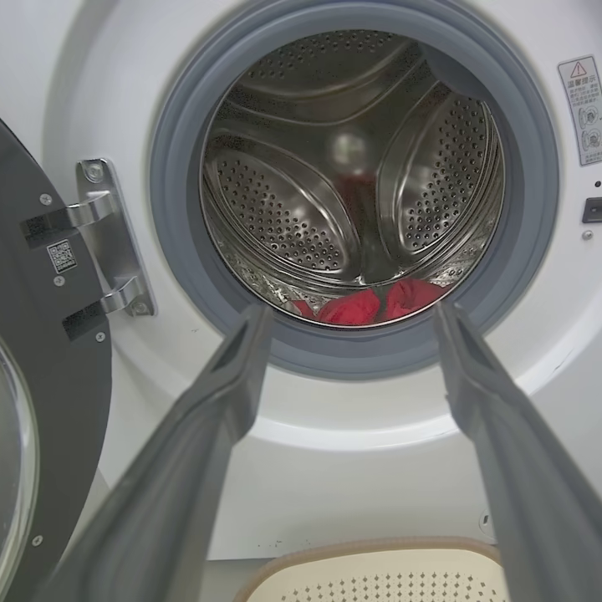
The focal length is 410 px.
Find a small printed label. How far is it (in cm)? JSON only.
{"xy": [578, 72], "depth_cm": 30.5}
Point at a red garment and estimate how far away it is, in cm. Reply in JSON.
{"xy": [351, 310], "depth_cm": 54.1}
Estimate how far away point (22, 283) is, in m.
0.270
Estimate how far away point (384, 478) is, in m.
0.481
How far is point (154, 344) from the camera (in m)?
0.406
